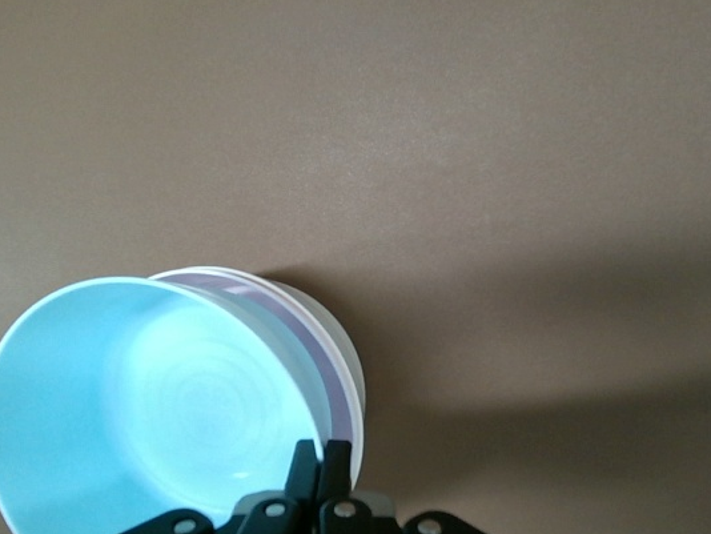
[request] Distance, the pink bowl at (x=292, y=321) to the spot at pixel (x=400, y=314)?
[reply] around 0.054 m
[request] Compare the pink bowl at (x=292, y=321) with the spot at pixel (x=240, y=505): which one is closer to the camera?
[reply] the spot at pixel (x=240, y=505)
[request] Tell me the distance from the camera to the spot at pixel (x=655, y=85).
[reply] around 0.189 m
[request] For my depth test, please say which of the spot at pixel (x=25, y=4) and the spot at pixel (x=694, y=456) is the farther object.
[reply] the spot at pixel (x=25, y=4)
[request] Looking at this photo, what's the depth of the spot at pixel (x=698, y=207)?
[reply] around 0.187 m
